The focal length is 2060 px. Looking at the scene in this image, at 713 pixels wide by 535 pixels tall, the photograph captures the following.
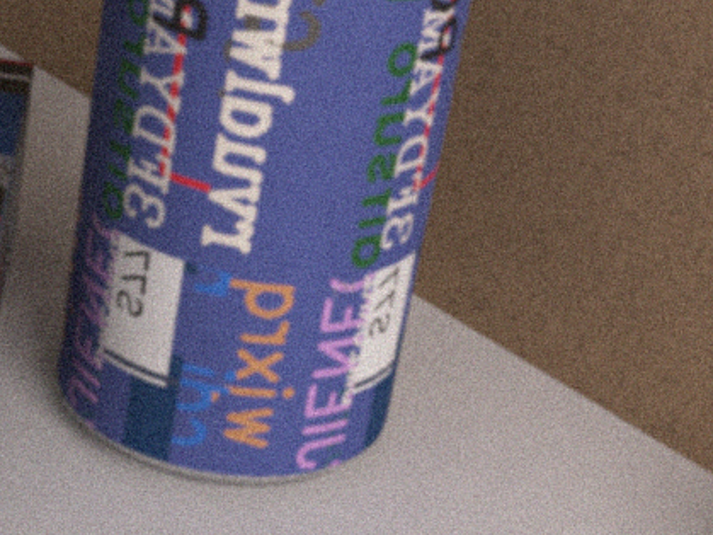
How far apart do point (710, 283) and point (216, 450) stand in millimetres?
107

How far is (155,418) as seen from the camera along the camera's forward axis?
379 mm

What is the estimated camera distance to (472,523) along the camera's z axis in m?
0.39

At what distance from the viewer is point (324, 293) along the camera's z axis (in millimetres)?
369

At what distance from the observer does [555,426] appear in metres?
0.43

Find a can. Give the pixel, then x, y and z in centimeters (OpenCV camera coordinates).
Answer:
(266,126), at (-1.5, -2.4, 35.2)

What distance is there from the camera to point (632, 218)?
16.73 inches

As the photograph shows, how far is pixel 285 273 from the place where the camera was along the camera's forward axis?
365mm

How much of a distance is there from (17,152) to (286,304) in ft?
0.28

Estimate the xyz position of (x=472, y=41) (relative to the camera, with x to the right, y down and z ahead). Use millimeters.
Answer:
(25, -49, 447)

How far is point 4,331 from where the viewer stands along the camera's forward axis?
42.7 centimetres

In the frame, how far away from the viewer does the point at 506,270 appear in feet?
1.49

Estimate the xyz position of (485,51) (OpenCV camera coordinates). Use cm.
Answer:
(2.8, -4.7, 44.5)
